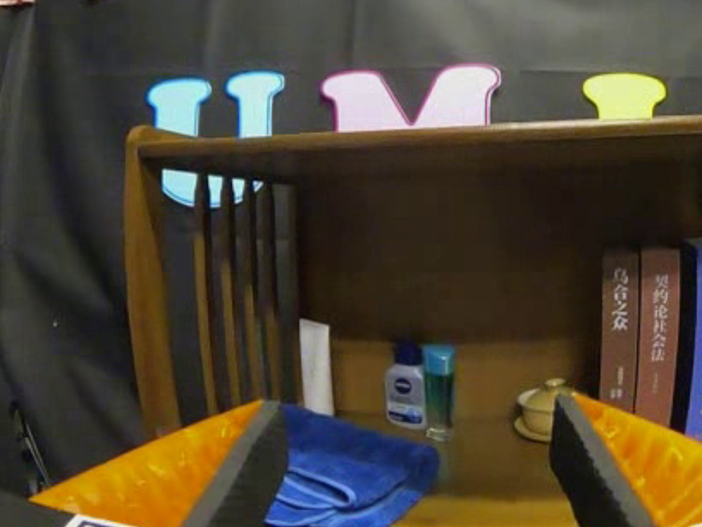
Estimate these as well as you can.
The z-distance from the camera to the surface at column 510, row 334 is 27.3 inches.
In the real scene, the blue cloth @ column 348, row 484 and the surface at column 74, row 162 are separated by 42.0 inches, point to point.
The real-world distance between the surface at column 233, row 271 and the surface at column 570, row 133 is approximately 14.8 inches.
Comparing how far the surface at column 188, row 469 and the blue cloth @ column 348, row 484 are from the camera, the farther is the blue cloth @ column 348, row 484.
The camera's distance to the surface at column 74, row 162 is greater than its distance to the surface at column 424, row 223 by 18.1 inches.
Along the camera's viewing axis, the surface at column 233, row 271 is 22.7 inches out.
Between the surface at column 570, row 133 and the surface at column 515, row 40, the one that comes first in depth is the surface at column 570, row 133.
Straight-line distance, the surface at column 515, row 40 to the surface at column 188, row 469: 42.3 inches.
